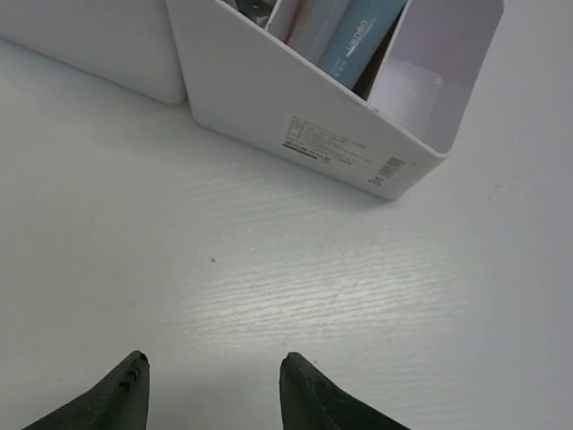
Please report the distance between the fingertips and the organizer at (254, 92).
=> Roughly 15.1 cm
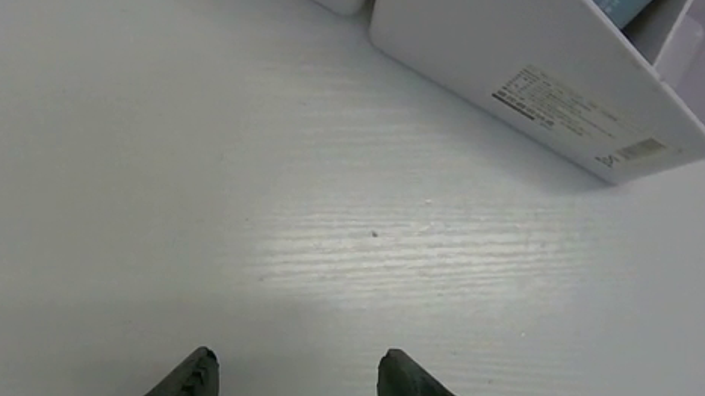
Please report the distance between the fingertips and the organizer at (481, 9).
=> Roughly 14.1 cm
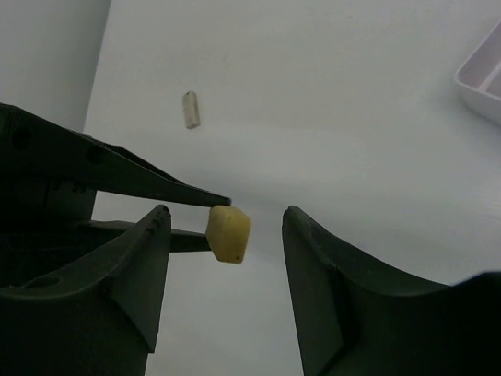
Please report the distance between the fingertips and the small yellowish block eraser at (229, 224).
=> Roughly 1.6 cm
